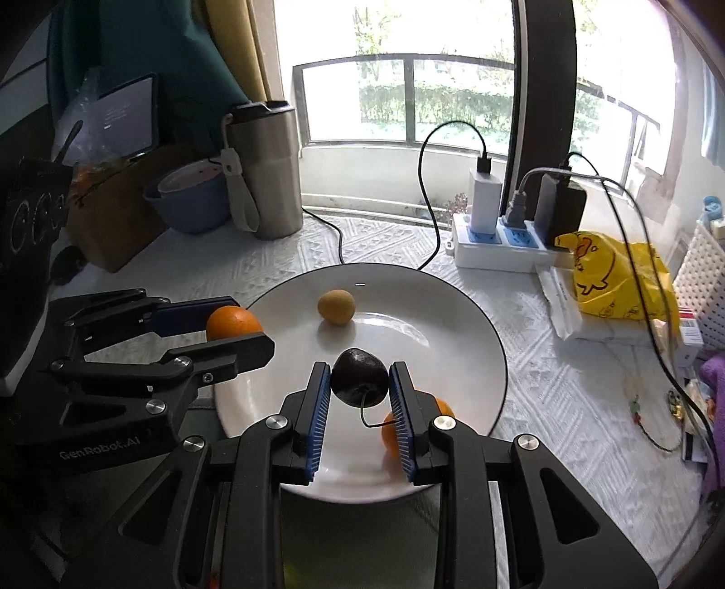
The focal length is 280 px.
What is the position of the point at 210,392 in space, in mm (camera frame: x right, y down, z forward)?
(-107, 70, 173)

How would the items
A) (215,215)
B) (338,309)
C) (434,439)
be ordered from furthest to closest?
(215,215), (338,309), (434,439)

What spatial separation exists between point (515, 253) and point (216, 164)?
1.423 feet

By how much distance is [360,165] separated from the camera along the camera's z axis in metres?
1.697

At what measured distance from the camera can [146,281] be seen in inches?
11.04

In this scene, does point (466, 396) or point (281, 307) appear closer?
point (466, 396)

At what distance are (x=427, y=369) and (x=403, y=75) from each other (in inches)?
70.58

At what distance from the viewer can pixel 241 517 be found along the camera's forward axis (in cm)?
4.2

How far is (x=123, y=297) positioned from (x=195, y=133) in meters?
0.439

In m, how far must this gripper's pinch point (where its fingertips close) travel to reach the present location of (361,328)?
0.076

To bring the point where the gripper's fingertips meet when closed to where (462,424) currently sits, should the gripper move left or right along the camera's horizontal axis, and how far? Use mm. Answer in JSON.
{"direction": "right", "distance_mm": 32}

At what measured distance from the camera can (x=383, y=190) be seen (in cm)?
175.9

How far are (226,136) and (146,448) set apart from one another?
10.99 inches

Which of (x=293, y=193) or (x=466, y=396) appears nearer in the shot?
(x=466, y=396)

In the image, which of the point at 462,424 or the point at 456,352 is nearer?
the point at 462,424

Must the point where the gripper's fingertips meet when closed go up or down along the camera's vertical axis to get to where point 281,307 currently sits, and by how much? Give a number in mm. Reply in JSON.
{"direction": "up", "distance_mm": 28}

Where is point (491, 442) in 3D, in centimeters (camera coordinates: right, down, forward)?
(4.1, 4.6, 7.1)

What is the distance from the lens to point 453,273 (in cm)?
25.4

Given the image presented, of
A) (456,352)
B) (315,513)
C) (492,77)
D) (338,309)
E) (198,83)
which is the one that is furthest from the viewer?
(492,77)

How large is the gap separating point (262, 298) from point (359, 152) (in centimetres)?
171.4

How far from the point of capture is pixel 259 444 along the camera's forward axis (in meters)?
0.068

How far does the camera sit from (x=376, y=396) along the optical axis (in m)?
0.115

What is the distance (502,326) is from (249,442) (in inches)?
7.76

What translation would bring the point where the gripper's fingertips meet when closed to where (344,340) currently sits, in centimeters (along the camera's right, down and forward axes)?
(-1.1, -0.5, 6.8)

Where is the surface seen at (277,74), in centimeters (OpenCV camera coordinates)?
(-52.2, -142.2, 131.8)

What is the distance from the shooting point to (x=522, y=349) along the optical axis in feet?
0.594

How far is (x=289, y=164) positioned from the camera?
276 mm
